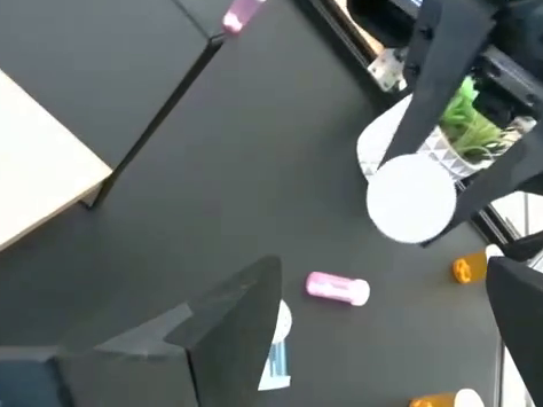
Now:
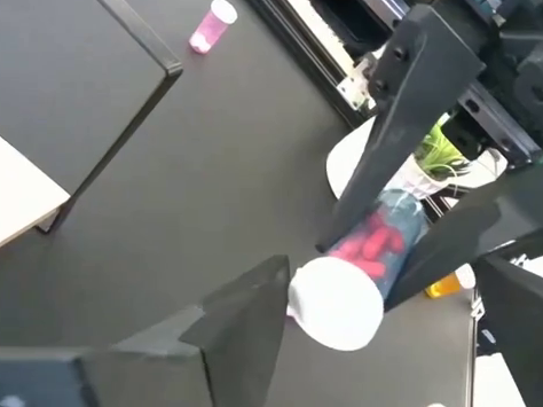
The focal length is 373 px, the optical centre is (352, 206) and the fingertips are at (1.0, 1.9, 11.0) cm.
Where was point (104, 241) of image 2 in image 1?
[144, 218]
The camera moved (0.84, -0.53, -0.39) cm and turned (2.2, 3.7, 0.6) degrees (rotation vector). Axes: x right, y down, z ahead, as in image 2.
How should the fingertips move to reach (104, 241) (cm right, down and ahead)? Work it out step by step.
In image 1: (144, 218)
Lens distortion: small
Corrected for the turn = (144, 218) rotated by (-2.2, -3.7, -0.6) degrees = (111, 236)
Parallax in x = 111 - 104 = 7 px, too small to triangulate
Depth ~ 27.3 cm
Right of the camera ~ -18.4 cm
Down from the camera ~ 2.6 cm
Offset = (right, down, depth) - fingertips = (-18.4, 2.6, 27.3) - (1.0, 1.9, 11.0) = (-19.4, 0.7, 16.3) cm
If I closed now, would that point be between the fingertips? no
